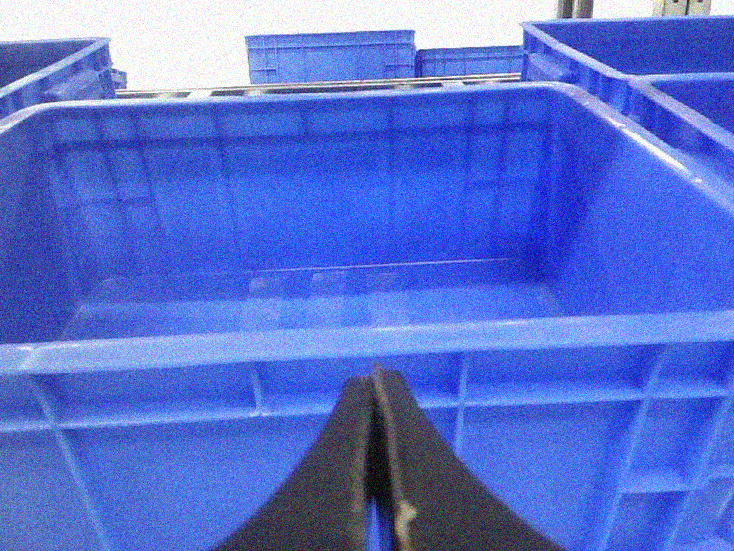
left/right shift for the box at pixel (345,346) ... left by 0.3in
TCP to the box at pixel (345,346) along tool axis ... 2.0in
